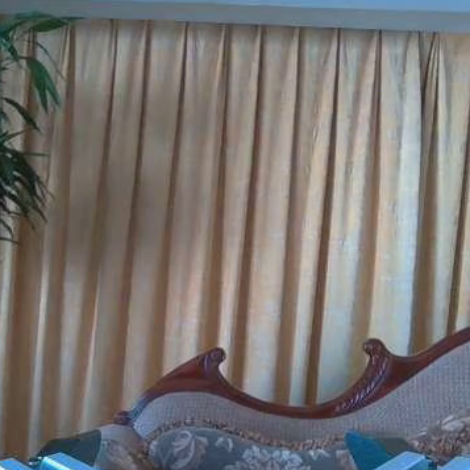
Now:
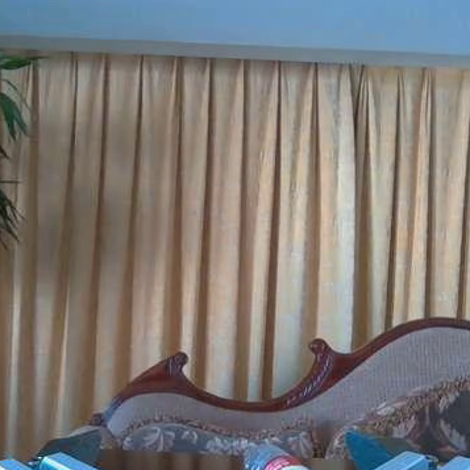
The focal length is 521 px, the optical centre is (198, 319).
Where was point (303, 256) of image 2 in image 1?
[357, 246]
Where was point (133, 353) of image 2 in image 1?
[166, 347]
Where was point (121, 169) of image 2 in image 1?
[160, 146]
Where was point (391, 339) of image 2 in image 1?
[459, 342]
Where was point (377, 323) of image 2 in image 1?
[438, 323]
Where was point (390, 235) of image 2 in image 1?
[457, 225]
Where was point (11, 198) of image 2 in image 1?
[41, 174]
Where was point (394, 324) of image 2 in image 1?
[459, 326]
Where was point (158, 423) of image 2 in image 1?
[189, 426]
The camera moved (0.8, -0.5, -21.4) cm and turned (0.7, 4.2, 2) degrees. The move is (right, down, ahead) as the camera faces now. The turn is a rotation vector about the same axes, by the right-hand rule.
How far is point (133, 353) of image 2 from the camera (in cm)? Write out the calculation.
Match in image 1: (166, 347)
Lens distortion: small
With the camera's turn undone = (166, 347) rotated by (-0.7, -4.2, -2) degrees = (129, 355)
Disparity in x = 129 - 133 = -4 px, too small to triangulate
Depth ≈ 264.9 cm
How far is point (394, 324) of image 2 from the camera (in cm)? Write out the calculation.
Match in image 1: (459, 326)
Lens distortion: small
With the camera's turn undone = (459, 326) rotated by (-0.7, -4.2, -2) degrees = (413, 324)
Disparity in x = 413 - 394 = 19 px
Pixels from centre = 413 - 198 = 215 px
Depth = (focal length * move right - pixels from centre * move ahead) / disparity = (521 * 0.8 - 215 * (-21.4)) / 19 = (416.8 - (-4601)) / 19 = 5017.8 / 19 = 264.1 cm
